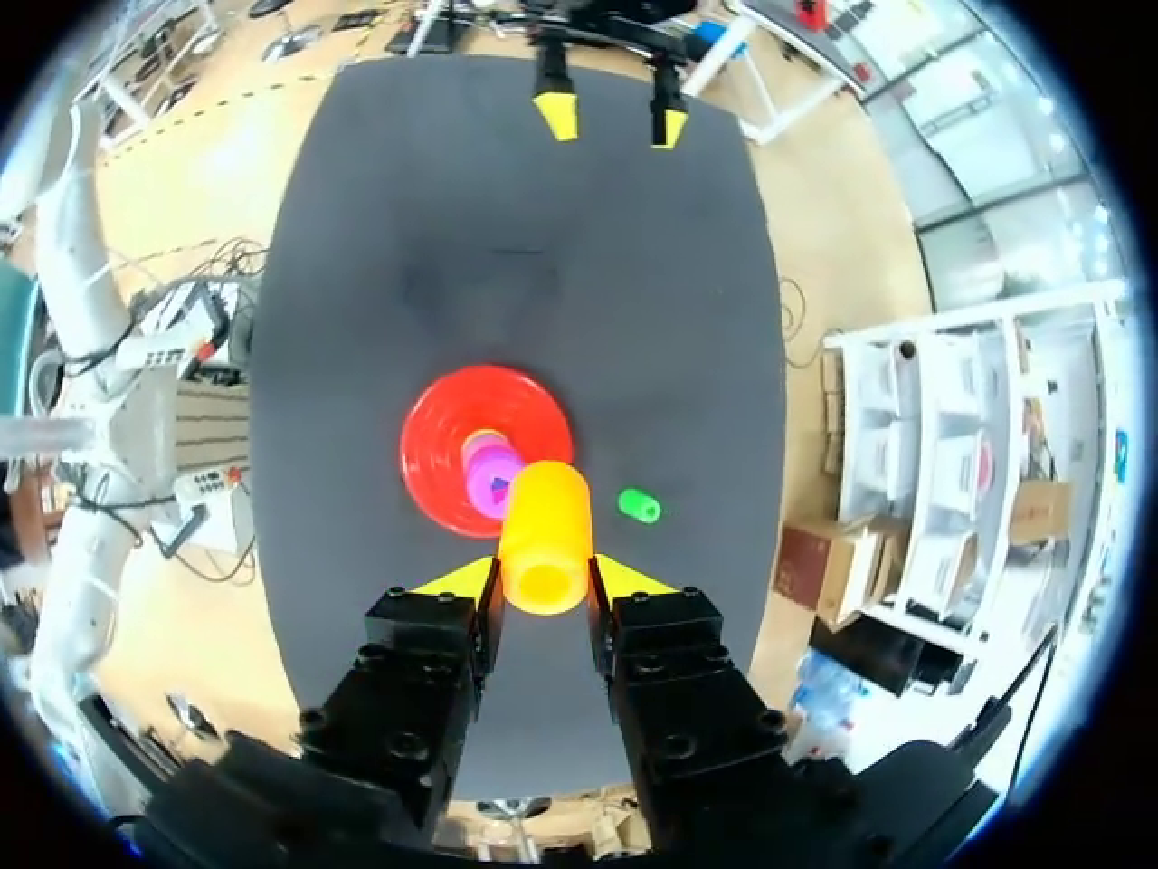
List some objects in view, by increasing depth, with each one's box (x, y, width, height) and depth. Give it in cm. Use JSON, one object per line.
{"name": "red plate", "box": [400, 366, 174, 172], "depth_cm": 35.1}
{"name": "green cup", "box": [617, 487, 45, 38], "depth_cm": 39.0}
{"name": "cardboard box", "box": [774, 518, 132, 112], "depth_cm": 111.9}
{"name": "white plastic bin", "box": [856, 344, 43, 72], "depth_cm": 128.7}
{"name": "cardboard box", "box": [825, 393, 20, 40], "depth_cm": 138.5}
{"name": "cardboard box", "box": [821, 349, 22, 44], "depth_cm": 138.7}
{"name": "cardboard box", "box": [823, 434, 20, 42], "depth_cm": 138.8}

